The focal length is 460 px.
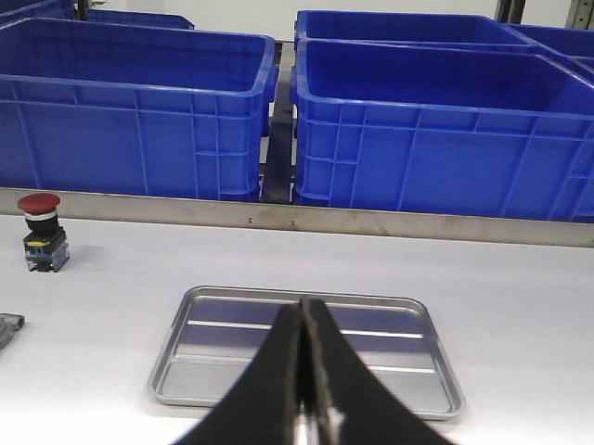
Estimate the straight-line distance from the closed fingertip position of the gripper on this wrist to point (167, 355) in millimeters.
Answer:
294

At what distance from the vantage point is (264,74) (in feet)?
1.948

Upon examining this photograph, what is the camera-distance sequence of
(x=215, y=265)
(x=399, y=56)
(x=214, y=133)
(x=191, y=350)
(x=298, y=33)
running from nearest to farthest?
(x=191, y=350), (x=215, y=265), (x=214, y=133), (x=399, y=56), (x=298, y=33)

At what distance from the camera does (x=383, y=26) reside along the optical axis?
3.527 feet

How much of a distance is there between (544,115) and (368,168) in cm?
20.5

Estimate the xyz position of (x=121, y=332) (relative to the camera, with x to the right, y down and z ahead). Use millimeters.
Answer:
(-152, 106, 404)

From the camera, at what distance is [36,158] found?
575 millimetres

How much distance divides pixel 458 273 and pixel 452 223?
0.300 feet

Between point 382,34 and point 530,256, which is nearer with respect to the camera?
point 530,256

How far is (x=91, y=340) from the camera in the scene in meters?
0.392

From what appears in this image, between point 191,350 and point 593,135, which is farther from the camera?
point 593,135

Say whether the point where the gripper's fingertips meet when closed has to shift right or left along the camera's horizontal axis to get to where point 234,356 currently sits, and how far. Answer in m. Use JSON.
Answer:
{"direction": "left", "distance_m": 0.053}

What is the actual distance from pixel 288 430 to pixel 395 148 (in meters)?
0.523

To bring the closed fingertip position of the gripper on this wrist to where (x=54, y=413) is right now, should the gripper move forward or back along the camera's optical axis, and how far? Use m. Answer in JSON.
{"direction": "forward", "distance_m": 0.205}

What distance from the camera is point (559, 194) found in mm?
584

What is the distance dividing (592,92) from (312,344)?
69.7 centimetres

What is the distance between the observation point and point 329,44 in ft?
2.599

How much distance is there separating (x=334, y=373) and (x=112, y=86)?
519 mm

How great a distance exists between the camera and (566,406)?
35.8cm

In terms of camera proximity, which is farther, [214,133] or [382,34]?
[382,34]

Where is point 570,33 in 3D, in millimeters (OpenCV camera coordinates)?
(623, -403, 1040)

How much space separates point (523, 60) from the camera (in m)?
0.791

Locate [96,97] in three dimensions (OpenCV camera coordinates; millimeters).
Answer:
(-227, -132, 530)

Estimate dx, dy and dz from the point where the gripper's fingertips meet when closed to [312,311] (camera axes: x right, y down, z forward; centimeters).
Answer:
(0.1, -0.9, -1.0)

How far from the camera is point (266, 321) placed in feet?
1.396

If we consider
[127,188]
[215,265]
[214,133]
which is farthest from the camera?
[127,188]
